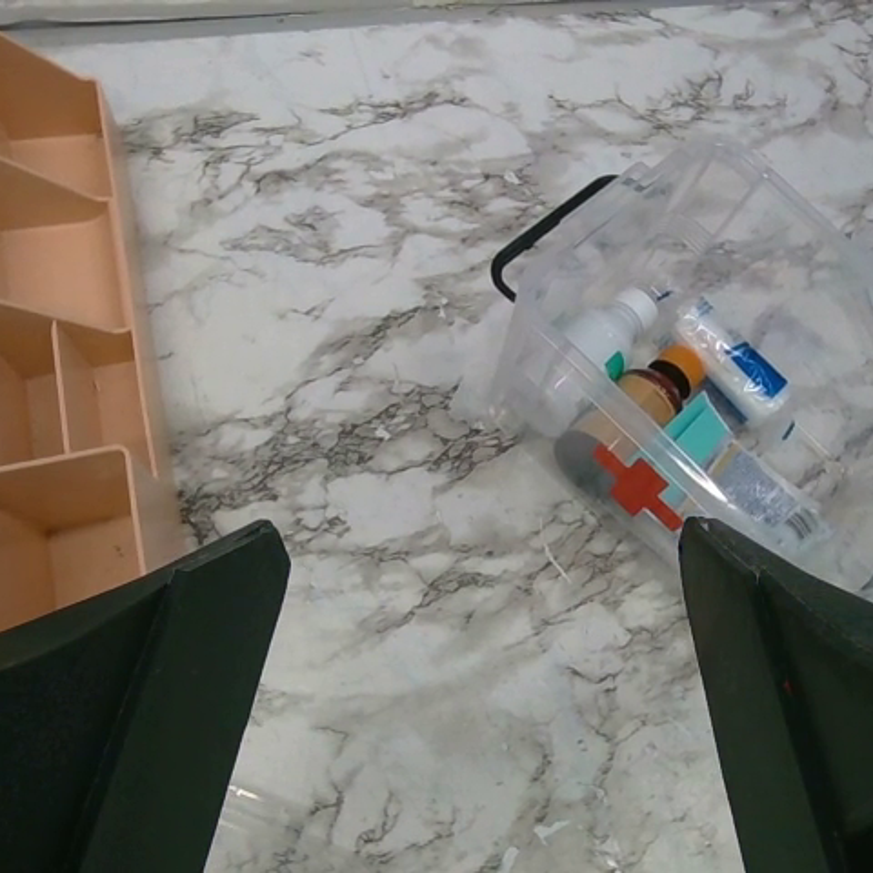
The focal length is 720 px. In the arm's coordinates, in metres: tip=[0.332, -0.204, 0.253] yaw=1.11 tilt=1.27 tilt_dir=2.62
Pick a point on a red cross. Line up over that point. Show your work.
Red cross: at (637, 490)
Where the gripper would land: (413, 655)
Error right in the picture ≈ 0.102 m
Error up in the picture ≈ 0.073 m
Picture right, in the arm's axes = (cos(yaw), sin(yaw)) = (cos(1.11), sin(1.11)) = (0.445, 0.896)
Picture up, in the arm's axes = (-sin(yaw), cos(yaw)) = (-0.896, 0.445)
Move = error right * picture right + error up * picture up = 0.102 * (0.445, 0.896) + 0.073 * (-0.896, 0.445) = (-0.020, 0.124) m
Goal = tip + move = (0.332, -0.204) + (-0.020, 0.124) = (0.312, -0.080) m
Distance to move = sqrt((-0.020)^2 + 0.124^2) = 0.126 m
Already lined up (within 0.02 m)? 0.126 >= 0.02, so no
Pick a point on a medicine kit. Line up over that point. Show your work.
Medicine kit: at (717, 359)
Where the gripper would land: (413, 655)
Error right in the picture ≈ 0.171 m
Error up in the picture ≈ 0.169 m
Picture right, in the arm's axes = (cos(yaw), sin(yaw)) = (cos(1.11), sin(1.11)) = (0.445, 0.896)
Picture up, in the arm's axes = (-sin(yaw), cos(yaw)) = (-0.896, 0.445)
Move = error right * picture right + error up * picture up = 0.171 * (0.445, 0.896) + 0.169 * (-0.896, 0.445) = (-0.075, 0.228) m
Goal = tip + move = (0.332, -0.204) + (-0.075, 0.228) = (0.257, 0.024) m
Distance to move = sqrt((-0.075)^2 + 0.228^2) = 0.240 m
Already lined up (within 0.02 m)? 0.240 >= 0.02, so no
